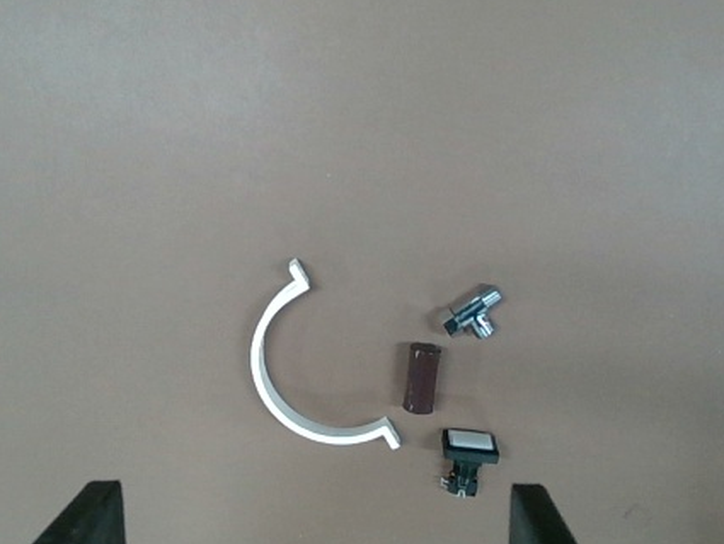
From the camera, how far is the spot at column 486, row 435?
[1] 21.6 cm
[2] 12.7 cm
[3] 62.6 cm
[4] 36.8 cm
3
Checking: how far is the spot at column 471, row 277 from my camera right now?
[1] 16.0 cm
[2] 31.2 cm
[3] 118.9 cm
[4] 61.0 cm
4
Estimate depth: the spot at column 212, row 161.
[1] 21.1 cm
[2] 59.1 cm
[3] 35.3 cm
2
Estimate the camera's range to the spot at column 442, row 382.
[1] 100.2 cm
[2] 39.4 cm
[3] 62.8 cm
3
